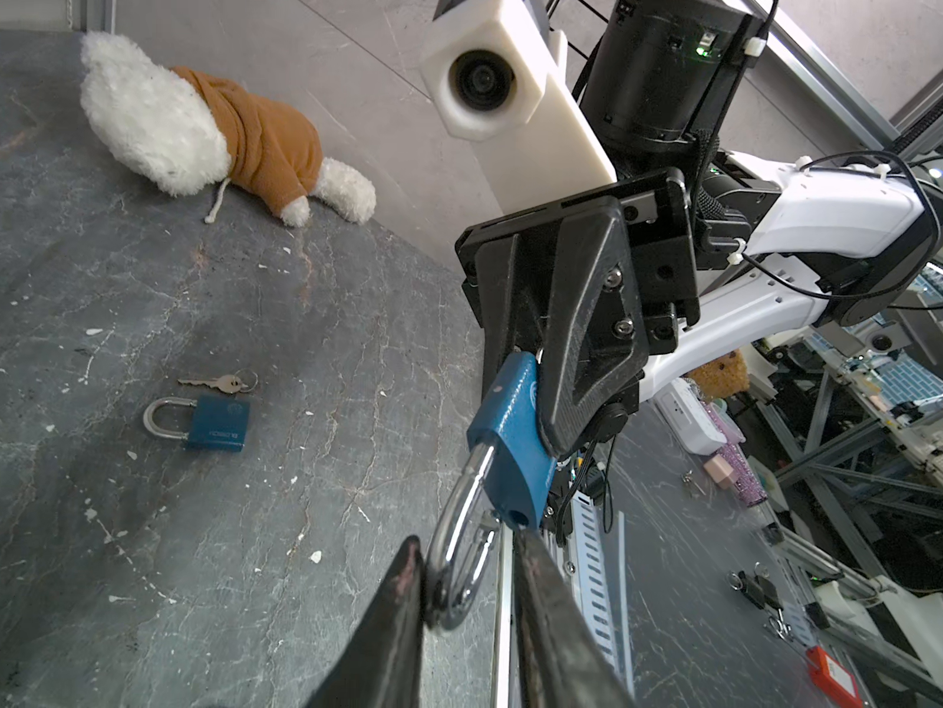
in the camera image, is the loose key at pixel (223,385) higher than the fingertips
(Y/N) Y
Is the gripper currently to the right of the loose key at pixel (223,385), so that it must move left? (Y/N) Y
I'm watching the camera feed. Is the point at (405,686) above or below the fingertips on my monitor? below
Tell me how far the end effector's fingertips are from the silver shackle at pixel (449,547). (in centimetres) 1.5 centimetres
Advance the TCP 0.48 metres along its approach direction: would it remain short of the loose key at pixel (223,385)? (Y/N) N
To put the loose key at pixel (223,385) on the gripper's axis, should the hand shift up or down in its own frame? down
